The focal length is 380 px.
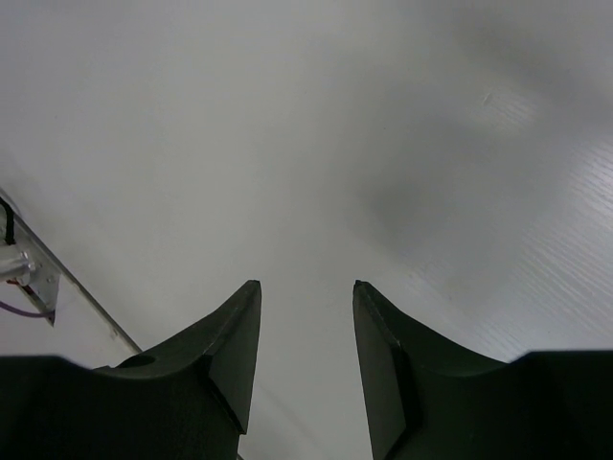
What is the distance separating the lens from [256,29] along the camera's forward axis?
27.4cm

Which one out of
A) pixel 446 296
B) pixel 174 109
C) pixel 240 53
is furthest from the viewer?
pixel 174 109

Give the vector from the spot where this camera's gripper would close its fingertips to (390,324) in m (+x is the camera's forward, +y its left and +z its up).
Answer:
(-0.051, -0.023, -0.002)

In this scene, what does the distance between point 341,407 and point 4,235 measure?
0.552 metres

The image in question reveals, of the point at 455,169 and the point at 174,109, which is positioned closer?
the point at 455,169

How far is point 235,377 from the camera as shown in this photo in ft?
0.314

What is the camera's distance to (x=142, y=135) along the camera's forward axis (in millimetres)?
369

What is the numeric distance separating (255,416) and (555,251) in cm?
33.6

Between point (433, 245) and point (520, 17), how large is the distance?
0.138 m

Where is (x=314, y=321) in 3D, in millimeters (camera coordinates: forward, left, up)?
(327, -1, -75)

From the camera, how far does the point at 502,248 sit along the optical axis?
234 millimetres

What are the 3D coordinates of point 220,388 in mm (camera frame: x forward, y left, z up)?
(80, 20, -33)

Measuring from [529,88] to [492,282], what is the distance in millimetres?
117

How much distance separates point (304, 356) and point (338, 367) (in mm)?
35

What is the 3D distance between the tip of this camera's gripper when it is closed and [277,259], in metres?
0.181

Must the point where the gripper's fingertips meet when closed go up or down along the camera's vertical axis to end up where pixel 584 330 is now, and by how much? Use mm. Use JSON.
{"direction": "down", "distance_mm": 36}

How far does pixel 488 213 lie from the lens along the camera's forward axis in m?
0.232

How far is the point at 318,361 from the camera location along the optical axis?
33.9cm

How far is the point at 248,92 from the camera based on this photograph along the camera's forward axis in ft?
0.963

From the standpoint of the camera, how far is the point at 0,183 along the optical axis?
0.555 metres

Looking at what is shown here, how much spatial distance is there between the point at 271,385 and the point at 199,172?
221 mm

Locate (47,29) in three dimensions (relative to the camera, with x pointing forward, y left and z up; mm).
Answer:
(395, 282, 218)

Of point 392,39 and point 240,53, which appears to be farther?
point 240,53

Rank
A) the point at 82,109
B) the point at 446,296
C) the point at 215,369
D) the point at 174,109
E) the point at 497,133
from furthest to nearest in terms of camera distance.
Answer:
the point at 82,109, the point at 174,109, the point at 446,296, the point at 497,133, the point at 215,369

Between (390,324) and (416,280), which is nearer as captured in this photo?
(390,324)

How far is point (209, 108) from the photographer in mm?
318

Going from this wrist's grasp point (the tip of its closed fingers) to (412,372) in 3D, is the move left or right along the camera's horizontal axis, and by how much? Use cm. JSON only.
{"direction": "right", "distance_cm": 2.1}
